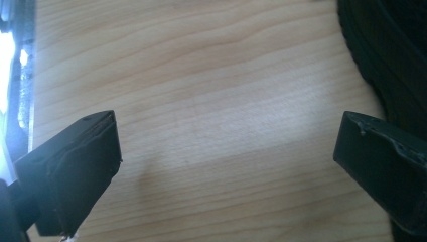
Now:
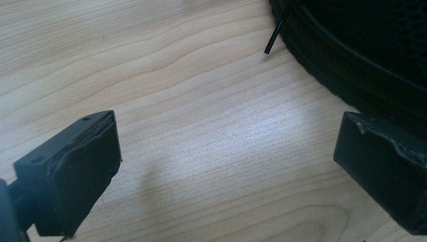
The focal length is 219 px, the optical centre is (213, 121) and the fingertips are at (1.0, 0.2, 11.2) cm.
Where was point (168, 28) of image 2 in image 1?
[240, 2]
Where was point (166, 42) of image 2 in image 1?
[239, 16]
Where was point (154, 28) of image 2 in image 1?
[226, 1]
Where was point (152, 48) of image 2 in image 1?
[225, 21]
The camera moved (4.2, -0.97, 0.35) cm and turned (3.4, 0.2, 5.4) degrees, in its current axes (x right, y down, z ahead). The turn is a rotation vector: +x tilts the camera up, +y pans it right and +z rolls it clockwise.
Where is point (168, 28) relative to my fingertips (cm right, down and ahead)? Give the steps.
Match in image 1: (240, 2)
Lens distortion: small
Corrected for the turn = (240, 2) rotated by (-3.4, -0.2, -5.4) degrees = (228, 16)
Disparity in x = 228 - 168 = 60 px
Pixels from centre = 228 - 213 = 15 px
Depth = (focal length * move right - pixels from centre * move ahead) / disparity = (219 * 4.2 - 15 * 0.35) / 60 = (919.8 - 5.25) / 60 = 914.55 / 60 = 15.2 cm
Right of the camera = (x - centre x) * depth / focal length = (168 - 213) * 15.2 / 219 = -3.1 cm
Down from the camera = (y - centre y) * depth / focal length = (28 - 121) * 15.2 / 219 = -6.5 cm
Offset = (right, down, depth) - fingertips = (-3.1, -6.5, 15.2) - (1.0, 0.2, 11.2) = (-4.1, -6.7, 4.0) cm
If I closed now, would that point be between the fingertips? no
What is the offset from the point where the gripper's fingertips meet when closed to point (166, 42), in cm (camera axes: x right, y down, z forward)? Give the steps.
Match in image 1: (239, 16)
Lens distortion: small
Corrected for the turn = (239, 16) rotated by (-3.4, -0.2, -5.4) degrees = (228, 30)
Disparity in x = 228 - 166 = 62 px
Pixels from centre = 228 - 213 = 15 px
Depth = (focal length * move right - pixels from centre * move ahead) / disparity = (219 * 4.2 - 15 * 0.35) / 62 = (919.8 - 5.25) / 62 = 914.55 / 62 = 14.8 cm
Right of the camera = (x - centre x) * depth / focal length = (166 - 213) * 14.8 / 219 = -3.2 cm
Down from the camera = (y - centre y) * depth / focal length = (42 - 121) * 14.8 / 219 = -5.3 cm
Offset = (right, down, depth) - fingertips = (-3.2, -5.3, 14.8) - (1.0, 0.2, 11.2) = (-4.2, -5.5, 3.6) cm
If I closed now, would that point be between the fingertips? no
